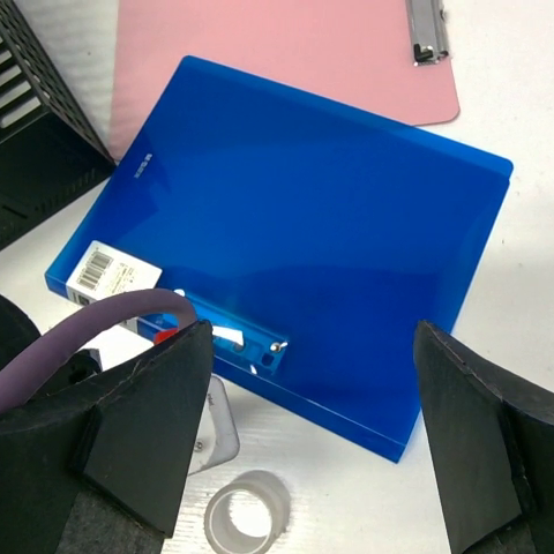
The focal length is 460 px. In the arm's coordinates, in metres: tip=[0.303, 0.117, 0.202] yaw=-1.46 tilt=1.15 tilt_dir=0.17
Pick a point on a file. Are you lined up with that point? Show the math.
File: pixel (329, 221)
Going straight down, the gripper lands at: (356, 370)
Gap right in the picture ≈ -0.020 m
Gap up in the picture ≈ 0.117 m
Picture right, in the arm's axes = (cos(yaw), sin(yaw)) = (cos(-1.46), sin(-1.46)) = (0.111, -0.994)
Picture up, in the arm's axes = (-sin(yaw), cos(yaw)) = (0.994, 0.111)
Move = gap right * picture right + gap up * picture up = -0.020 * (0.111, -0.994) + 0.117 * (0.994, 0.111) = (0.114, 0.033) m
Target = tip + move = (0.303, 0.117) + (0.114, 0.033) = (0.417, 0.150) m
Length of the move = sqrt(0.114^2 + 0.033^2) = 0.119 m
Lined up (within 0.02 m)? 0.119 >= 0.02, so no
